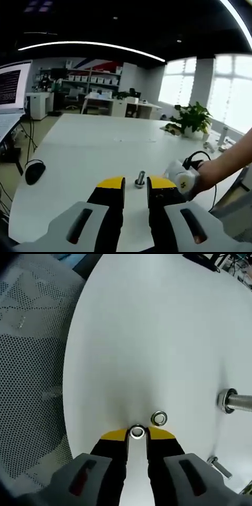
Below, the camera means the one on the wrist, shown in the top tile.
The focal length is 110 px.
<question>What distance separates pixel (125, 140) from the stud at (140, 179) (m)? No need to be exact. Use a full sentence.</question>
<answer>The actual distance between pixel (125, 140) and the stud at (140, 179) is close to 0.4 m.</answer>
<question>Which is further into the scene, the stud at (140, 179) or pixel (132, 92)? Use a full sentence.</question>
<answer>Of the stud at (140, 179) and pixel (132, 92), the one sitting further away is pixel (132, 92).</answer>
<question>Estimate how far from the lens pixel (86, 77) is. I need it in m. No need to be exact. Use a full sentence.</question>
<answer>Pixel (86, 77) lies at roughly 5.0 m from the camera.</answer>
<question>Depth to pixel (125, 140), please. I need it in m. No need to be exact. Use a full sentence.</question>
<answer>The scene depth at pixel (125, 140) is 0.7 m.</answer>
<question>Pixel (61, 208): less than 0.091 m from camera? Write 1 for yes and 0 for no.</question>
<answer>0</answer>
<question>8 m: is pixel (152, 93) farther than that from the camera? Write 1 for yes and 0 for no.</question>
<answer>0</answer>
